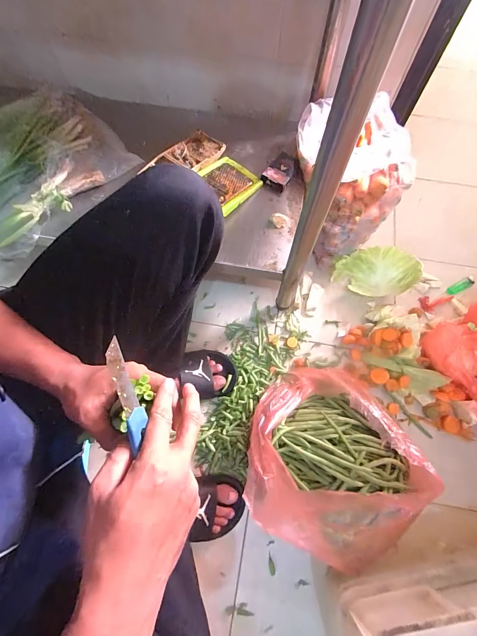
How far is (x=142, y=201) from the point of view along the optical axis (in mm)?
337

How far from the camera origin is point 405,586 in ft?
1.499

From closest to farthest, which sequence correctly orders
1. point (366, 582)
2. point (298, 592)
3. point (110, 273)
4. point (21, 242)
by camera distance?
1. point (110, 273)
2. point (366, 582)
3. point (298, 592)
4. point (21, 242)

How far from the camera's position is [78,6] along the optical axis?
2.393 ft

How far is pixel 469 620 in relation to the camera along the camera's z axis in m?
0.356

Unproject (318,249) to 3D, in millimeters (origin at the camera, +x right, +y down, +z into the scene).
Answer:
(217, -185, 788)

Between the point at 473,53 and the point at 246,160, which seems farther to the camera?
the point at 473,53

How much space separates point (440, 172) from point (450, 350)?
3.024 ft

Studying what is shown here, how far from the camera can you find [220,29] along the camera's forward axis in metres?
0.699

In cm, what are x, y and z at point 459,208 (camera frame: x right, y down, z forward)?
(68.2, -33.8, 89.9)

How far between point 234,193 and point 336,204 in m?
0.233

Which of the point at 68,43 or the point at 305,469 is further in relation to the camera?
the point at 68,43

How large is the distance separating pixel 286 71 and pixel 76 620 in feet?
3.348

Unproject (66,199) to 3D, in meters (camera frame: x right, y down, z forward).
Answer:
(-0.386, -0.267, 0.656)

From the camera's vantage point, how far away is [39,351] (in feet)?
1.070

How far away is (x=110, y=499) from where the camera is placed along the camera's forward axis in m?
0.212

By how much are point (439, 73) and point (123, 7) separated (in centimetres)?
108.5

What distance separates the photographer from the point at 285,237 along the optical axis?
2.098 feet

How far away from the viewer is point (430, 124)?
1084 mm

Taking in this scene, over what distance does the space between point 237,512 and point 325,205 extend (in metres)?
0.593

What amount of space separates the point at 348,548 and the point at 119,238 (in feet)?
2.022

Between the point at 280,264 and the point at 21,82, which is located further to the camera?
the point at 21,82

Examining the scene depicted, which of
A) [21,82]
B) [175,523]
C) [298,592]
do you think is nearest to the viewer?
[175,523]
